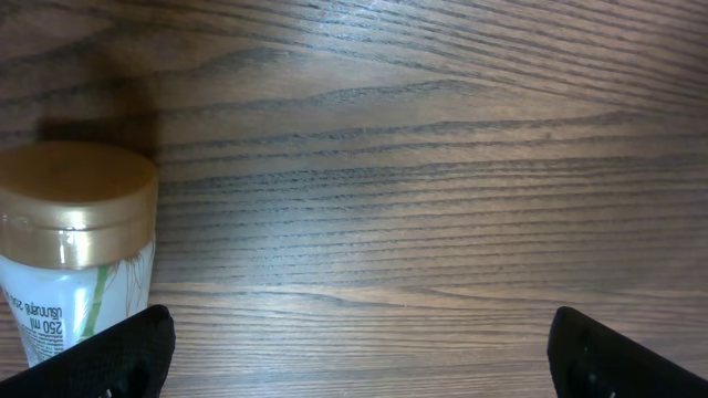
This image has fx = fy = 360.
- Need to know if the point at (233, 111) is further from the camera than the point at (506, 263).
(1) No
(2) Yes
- (1)
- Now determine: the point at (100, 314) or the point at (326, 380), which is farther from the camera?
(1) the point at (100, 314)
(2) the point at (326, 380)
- (2)
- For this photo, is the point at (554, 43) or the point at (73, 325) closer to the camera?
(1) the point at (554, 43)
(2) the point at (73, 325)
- (2)
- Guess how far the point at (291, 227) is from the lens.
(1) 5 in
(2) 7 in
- (2)
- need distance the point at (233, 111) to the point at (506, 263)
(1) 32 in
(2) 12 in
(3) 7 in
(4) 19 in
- (3)
